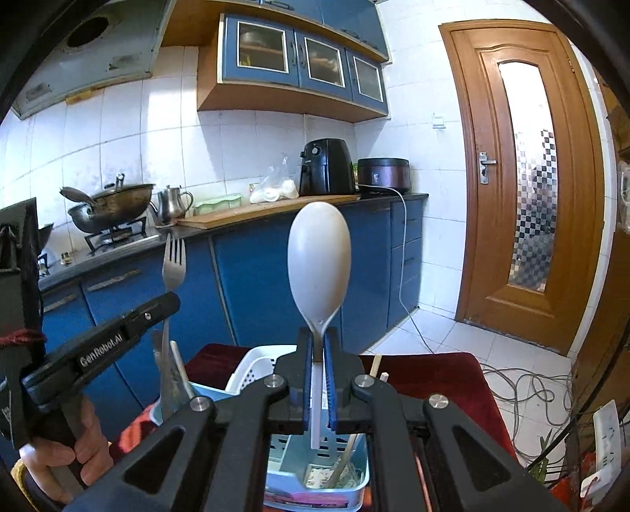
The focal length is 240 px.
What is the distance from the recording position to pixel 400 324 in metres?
1.43

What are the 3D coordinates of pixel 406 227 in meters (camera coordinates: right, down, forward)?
(0.499, -0.251, 1.241)

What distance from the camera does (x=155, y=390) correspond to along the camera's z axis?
53.6 centimetres

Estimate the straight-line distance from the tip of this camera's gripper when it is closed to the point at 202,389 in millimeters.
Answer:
152

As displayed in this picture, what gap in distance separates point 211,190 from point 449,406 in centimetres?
116.9

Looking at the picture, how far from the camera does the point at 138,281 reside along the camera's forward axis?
1.562 feet

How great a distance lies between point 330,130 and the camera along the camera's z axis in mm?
1370

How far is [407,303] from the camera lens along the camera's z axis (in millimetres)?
1444

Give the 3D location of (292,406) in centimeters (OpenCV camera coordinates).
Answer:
(-0.8, 4.4, 7.2)

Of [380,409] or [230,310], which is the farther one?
[230,310]

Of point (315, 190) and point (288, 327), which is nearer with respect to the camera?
point (288, 327)

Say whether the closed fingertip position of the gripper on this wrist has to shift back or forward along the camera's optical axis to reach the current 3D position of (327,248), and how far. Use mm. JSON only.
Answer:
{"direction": "back", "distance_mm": 26}

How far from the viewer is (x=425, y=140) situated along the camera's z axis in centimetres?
118.0

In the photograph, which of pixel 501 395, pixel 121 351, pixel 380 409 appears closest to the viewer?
pixel 380 409

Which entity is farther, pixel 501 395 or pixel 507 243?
pixel 507 243

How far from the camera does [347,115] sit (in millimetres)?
1293

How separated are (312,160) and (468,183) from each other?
863 mm

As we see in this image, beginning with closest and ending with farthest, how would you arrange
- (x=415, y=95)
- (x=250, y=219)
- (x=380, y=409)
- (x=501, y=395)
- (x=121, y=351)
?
(x=380, y=409) < (x=121, y=351) < (x=250, y=219) < (x=501, y=395) < (x=415, y=95)

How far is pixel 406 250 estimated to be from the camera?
50.72 inches

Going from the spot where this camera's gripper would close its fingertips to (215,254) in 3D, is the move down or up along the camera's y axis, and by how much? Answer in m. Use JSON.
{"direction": "up", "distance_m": 0.088}

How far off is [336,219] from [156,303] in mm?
145

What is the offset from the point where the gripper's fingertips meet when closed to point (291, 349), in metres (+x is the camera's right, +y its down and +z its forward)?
(-0.036, 0.072, 0.205)

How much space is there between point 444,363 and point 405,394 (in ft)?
0.35

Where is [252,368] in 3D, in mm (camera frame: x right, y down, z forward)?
(-91, 135, 319)

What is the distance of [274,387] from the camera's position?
7.6cm

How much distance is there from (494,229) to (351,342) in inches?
39.19

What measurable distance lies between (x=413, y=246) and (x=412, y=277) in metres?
0.20
